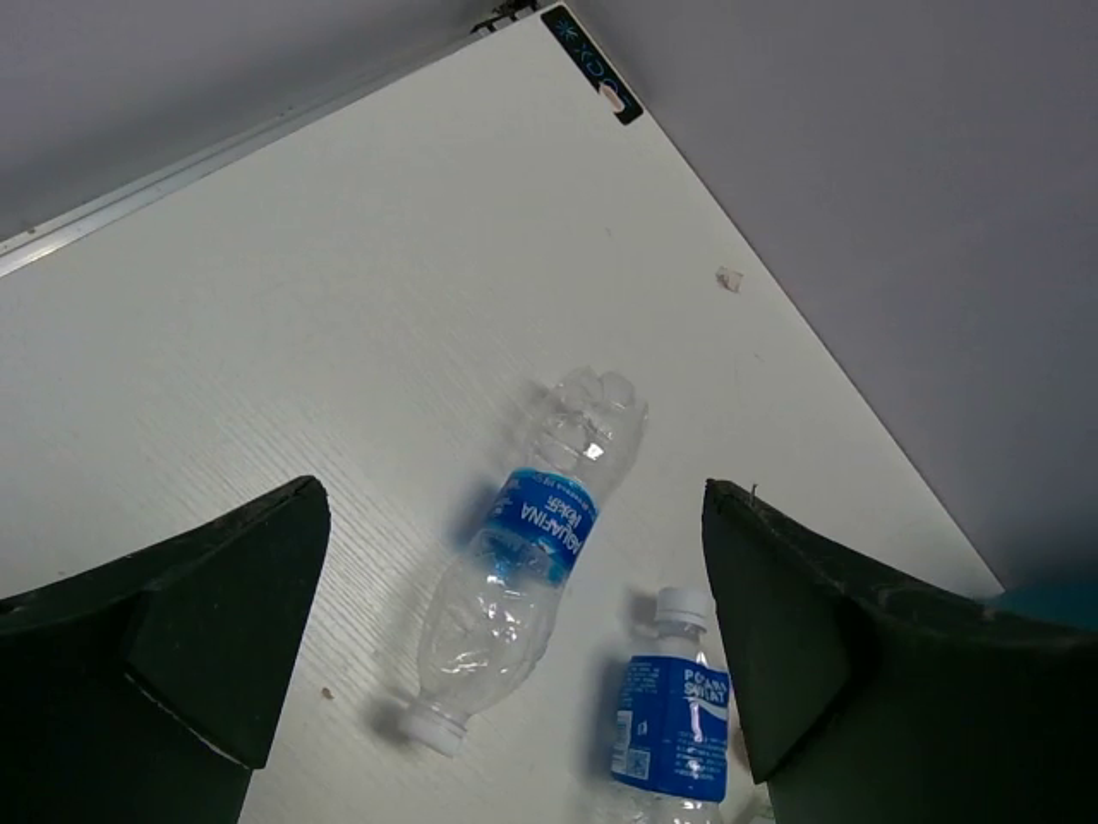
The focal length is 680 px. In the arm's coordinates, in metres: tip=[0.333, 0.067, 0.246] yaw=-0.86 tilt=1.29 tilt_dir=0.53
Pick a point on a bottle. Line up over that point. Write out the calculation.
Bottle: at (489, 622)
Going straight down, the gripper lands at: (280, 586)
Error right in the picture ~ 0.095 m
Error up in the picture ~ -0.016 m
Picture right, in the arm's axes = (cos(yaw), sin(yaw)) = (cos(-0.86), sin(-0.86)) = (0.652, -0.758)
Picture up, in the arm's axes = (-sin(yaw), cos(yaw)) = (0.758, 0.652)
Move = error right * picture right + error up * picture up = 0.095 * (0.652, -0.758) + (-0.016) * (0.758, 0.652) = (0.050, -0.082) m
Goal = tip + move = (0.333, 0.067) + (0.050, -0.082) = (0.383, -0.015) m
Length of the move = sqrt(0.050**2 + (-0.082)**2) = 0.096 m
Lined up before the move (within 0.02 m)? 0.096 >= 0.02, so no
